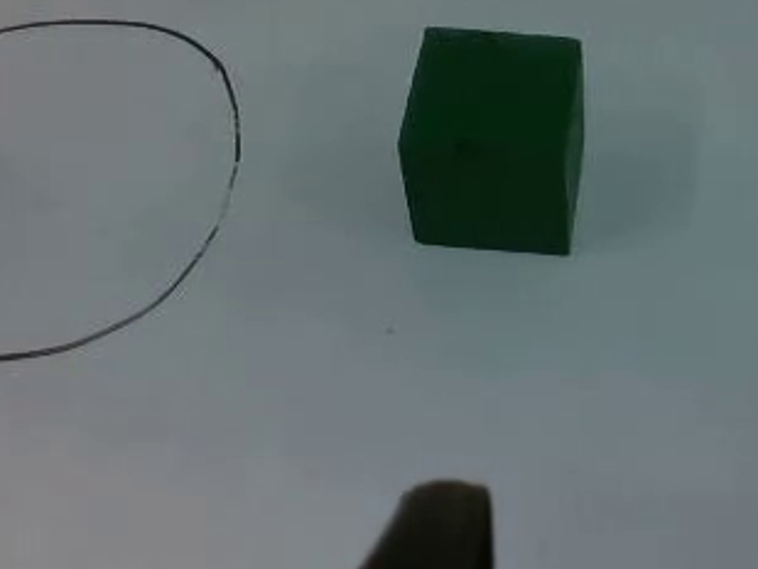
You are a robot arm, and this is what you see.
Suppose the drawn circle moved straight down the image without any sideways drift. Would it end up in the right half of the frame? -> No.
Sweeping the green cube at x=491, y=128 farther from the drawn circle: fingers go on which side of the green cube at x=491, y=128, left or right, in the camera view? -> Left.
